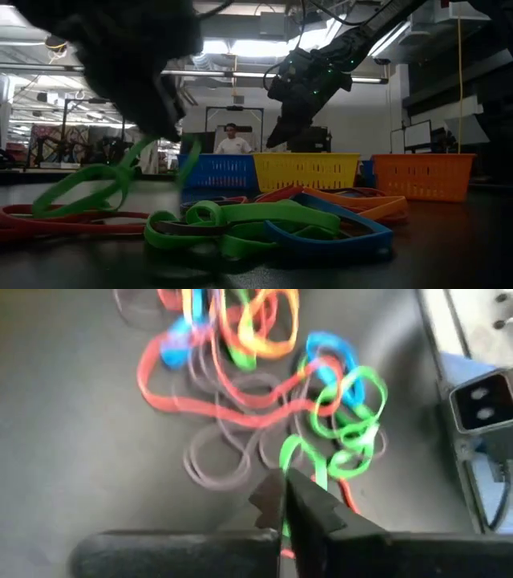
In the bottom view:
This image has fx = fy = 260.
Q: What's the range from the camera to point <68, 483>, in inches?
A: About 5.0 in.
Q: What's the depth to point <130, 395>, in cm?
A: About 15.0 cm.
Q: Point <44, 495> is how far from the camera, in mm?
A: About 123 mm.
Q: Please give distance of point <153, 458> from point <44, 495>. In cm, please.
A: About 5.1 cm.
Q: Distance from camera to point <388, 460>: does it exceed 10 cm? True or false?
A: True.
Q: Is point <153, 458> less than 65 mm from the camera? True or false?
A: False.
